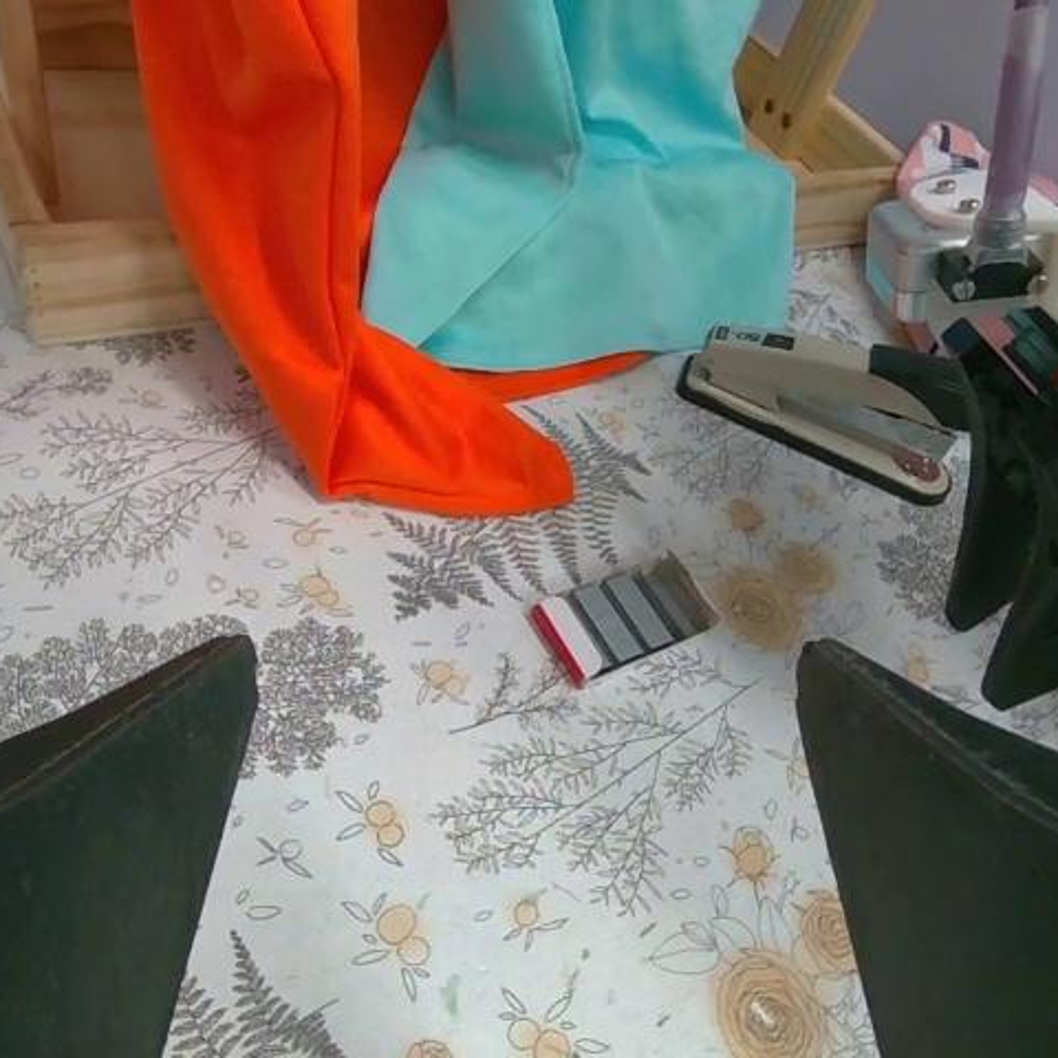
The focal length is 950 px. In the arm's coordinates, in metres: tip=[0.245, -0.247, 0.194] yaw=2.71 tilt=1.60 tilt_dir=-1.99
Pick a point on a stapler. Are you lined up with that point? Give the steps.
Stapler: pixel (851, 402)
Spot straight below the gripper: (368, 999)
Gap right in the picture: about 0.204 m
Gap up in the picture: about 0.289 m
Picture right, in the arm's axes = (cos(yaw), sin(yaw)) = (cos(2.71), sin(2.71)) = (-0.908, 0.418)
Picture up, in the arm's axes = (-sin(yaw), cos(yaw)) = (-0.418, -0.908)
Move = gap right * picture right + gap up * picture up = 0.204 * (-0.908, 0.418) + 0.289 * (-0.418, -0.908) = (-0.306, -0.177) m
Target = tip + move = (0.245, -0.247) + (-0.306, -0.177) = (-0.061, -0.424) m
Distance to move = sqrt((-0.306)^2 + (-0.177)^2) = 0.354 m
Lined up (within 0.02 m)? 0.354 >= 0.02, so no
